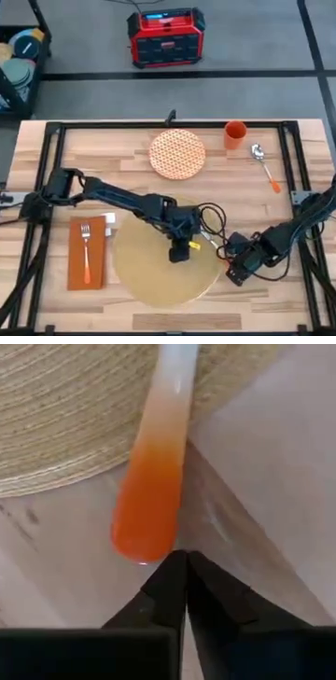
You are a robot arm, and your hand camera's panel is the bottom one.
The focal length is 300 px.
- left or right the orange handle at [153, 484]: left
